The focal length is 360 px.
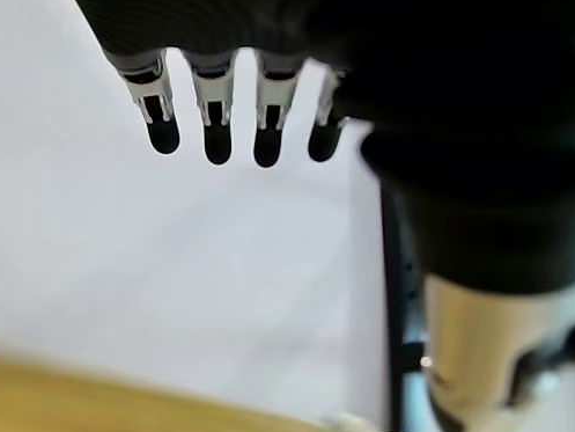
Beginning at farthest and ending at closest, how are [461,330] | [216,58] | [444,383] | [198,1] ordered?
1. [444,383]
2. [461,330]
3. [216,58]
4. [198,1]

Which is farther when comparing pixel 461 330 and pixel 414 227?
pixel 461 330

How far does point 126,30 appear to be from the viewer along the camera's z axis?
70 mm

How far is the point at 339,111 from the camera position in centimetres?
6.7

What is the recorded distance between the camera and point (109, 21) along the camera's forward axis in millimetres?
69

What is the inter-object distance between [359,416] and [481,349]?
179mm

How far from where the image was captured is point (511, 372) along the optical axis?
0.12 meters

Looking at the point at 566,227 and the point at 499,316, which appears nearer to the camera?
the point at 566,227

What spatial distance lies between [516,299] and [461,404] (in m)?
0.07

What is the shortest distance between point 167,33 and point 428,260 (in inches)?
3.07

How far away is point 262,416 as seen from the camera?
18.4 centimetres

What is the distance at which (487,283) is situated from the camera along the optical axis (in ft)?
0.29

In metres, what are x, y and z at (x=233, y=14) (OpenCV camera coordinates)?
(-0.009, -0.035, 0.062)

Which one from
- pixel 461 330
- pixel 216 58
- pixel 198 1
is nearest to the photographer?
pixel 198 1

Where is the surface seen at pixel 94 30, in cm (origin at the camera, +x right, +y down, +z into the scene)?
(-4.1, -3.9, 7.6)

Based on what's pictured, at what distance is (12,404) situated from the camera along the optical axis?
0.481ft

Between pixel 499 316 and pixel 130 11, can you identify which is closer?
pixel 130 11

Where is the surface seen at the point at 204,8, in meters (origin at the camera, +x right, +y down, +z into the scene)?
(-0.014, -0.035, 0.062)

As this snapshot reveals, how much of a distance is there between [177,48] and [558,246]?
0.09 metres

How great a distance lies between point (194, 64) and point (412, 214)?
0.07 metres

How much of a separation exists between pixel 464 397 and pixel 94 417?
0.502ft

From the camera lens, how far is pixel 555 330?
4.30 inches

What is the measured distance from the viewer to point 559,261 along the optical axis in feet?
0.26
